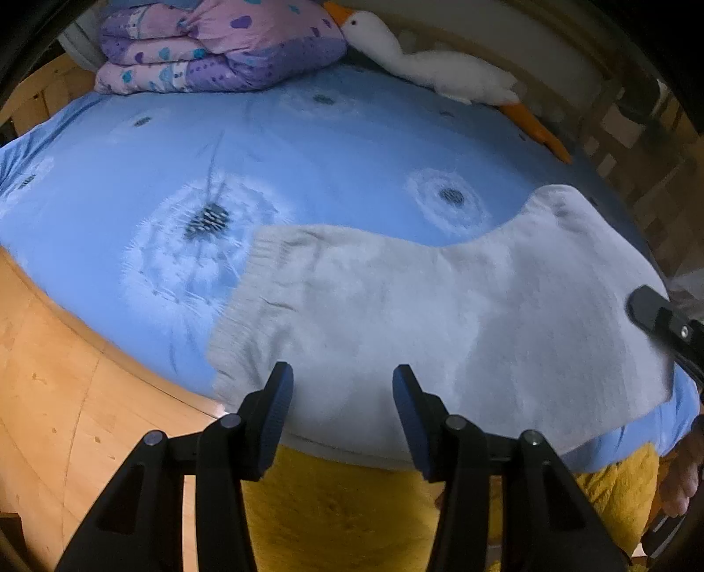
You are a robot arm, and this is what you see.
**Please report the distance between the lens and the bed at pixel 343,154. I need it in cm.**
Approx. 32.6 cm.

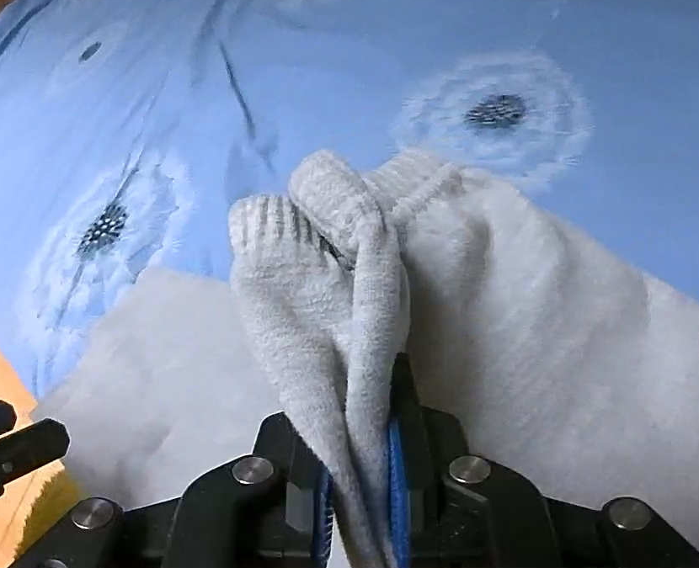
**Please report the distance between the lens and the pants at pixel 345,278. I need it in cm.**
Approx. 13.2 cm.

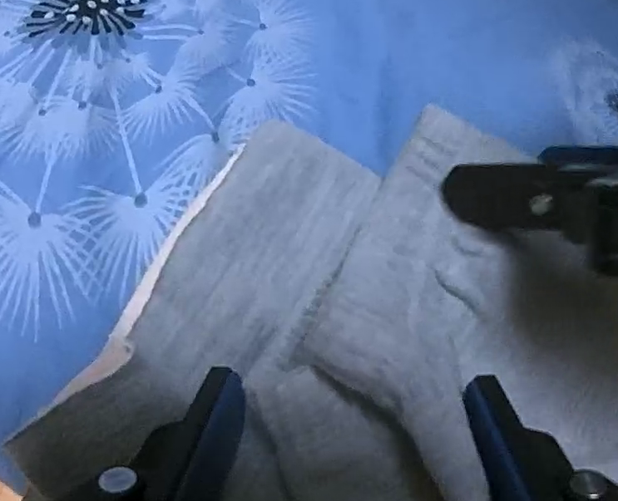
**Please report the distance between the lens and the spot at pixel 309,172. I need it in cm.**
Approx. 15.0 cm.

